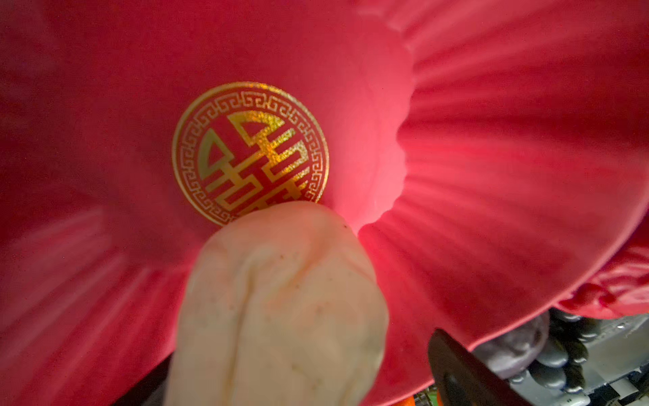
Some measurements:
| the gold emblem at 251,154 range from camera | 0.088 meters |
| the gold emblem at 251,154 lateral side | left |
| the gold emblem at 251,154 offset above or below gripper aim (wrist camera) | up by 0.066 meters |
